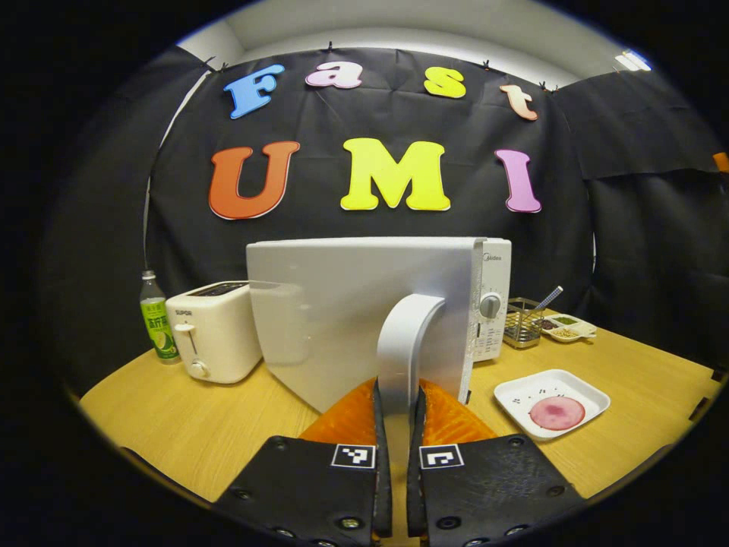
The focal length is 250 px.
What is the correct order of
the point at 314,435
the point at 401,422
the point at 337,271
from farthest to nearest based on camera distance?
the point at 337,271
the point at 401,422
the point at 314,435

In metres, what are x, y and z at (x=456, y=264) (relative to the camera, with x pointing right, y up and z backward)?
(0.046, 0.006, -0.117)

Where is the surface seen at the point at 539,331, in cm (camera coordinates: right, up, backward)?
(38.1, -14.8, -42.0)

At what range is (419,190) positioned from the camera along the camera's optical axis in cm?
72.6

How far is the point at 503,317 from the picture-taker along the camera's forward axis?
0.36 m

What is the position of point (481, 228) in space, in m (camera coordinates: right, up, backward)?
(0.387, 0.175, -0.730)

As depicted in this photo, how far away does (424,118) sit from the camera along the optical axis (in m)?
0.70

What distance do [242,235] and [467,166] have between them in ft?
2.60

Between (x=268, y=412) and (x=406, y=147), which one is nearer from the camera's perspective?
(x=268, y=412)

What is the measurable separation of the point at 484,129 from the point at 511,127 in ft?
0.49

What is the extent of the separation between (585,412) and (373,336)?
318 mm

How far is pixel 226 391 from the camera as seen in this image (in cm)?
30.4

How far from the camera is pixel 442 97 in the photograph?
2.267 feet

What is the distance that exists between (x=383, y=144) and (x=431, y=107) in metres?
0.29

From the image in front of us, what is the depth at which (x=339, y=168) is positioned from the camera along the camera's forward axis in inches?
27.81

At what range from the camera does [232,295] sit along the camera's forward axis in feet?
1.18

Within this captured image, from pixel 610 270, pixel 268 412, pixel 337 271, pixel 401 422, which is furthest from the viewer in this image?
pixel 610 270

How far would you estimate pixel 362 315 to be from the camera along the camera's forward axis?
153mm

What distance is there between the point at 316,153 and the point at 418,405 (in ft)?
2.66

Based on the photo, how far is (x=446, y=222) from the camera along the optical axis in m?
0.73

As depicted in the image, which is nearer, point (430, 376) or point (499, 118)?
point (430, 376)

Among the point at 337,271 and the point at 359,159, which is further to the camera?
the point at 359,159

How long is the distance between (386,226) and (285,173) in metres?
0.39
